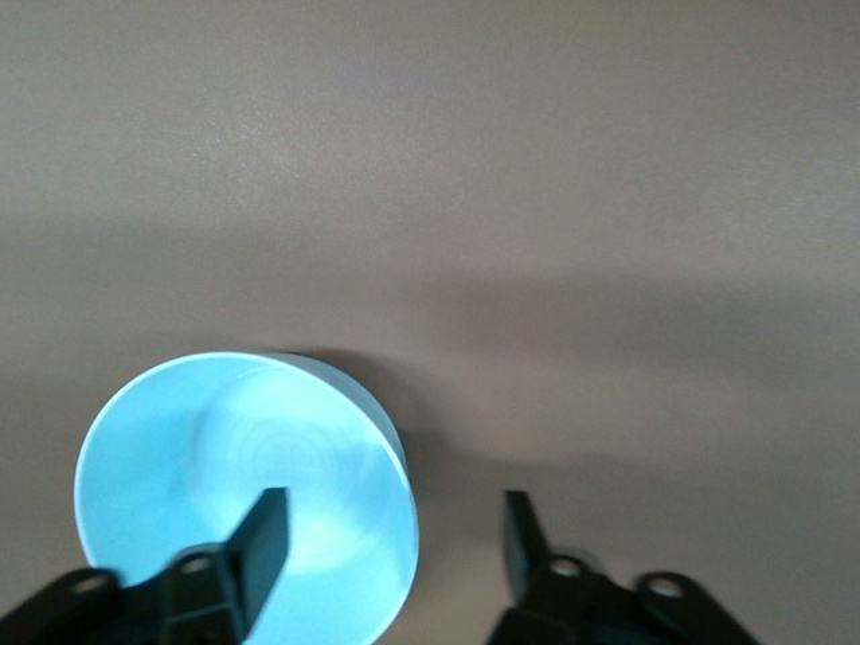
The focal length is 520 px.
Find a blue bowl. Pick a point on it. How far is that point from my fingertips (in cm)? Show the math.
Where the fingertips would meet: pixel (399, 513), depth ≈ 16.4 cm
Blue bowl: pixel (207, 430), depth ≈ 20.8 cm
Ahead = object depth - fingertip depth = 20.8 - 16.4 = 4.4 cm
Right of the fingertips ≈ -8.0 cm
Down from the fingertips ≈ -1.7 cm
Distance = sqrt(ahead^2 + right^2 + down^2) = sqrt(4.4^2 + (-8.0)^2 + (-1.7)^2) = 9.3 cm
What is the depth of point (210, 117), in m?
0.19
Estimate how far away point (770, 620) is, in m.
0.20
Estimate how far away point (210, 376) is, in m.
0.19
